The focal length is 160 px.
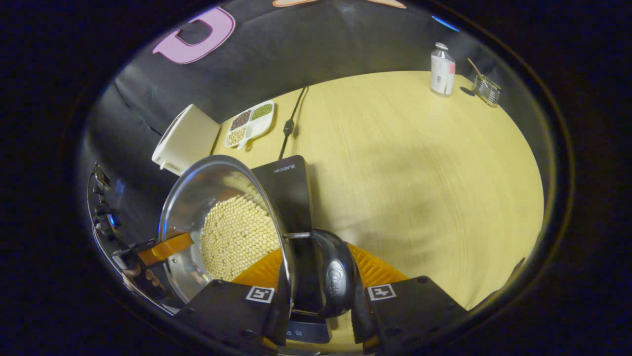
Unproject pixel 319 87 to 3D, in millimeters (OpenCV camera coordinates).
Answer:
(8, -319, 395)

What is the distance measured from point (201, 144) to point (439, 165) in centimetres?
57.7

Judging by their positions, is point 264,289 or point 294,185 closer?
point 264,289

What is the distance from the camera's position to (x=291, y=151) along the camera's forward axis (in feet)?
1.042

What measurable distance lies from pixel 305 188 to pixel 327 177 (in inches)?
2.84

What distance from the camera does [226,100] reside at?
39.1 cm

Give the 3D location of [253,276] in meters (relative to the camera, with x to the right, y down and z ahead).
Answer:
(-0.043, 0.074, 0.085)

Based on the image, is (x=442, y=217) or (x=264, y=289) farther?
(x=442, y=217)

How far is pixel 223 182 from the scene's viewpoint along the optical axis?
0.205 meters

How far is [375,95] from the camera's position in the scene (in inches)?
12.48

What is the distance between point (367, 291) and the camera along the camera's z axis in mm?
63

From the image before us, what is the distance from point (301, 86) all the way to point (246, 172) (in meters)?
0.423

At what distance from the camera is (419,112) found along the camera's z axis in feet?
0.849

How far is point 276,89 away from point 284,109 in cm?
11.0

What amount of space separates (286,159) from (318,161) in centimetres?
7.1

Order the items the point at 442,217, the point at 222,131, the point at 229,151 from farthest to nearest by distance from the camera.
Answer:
the point at 222,131
the point at 229,151
the point at 442,217

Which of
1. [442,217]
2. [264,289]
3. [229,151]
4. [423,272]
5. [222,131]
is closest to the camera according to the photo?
[264,289]

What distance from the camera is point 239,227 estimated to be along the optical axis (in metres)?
0.201

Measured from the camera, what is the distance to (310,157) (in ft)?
0.972

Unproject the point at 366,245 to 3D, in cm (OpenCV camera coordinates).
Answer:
(7.1, 10.3, 20.3)

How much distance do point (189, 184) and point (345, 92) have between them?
1.378 feet

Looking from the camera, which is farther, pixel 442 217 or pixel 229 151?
pixel 229 151

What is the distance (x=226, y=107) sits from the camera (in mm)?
416
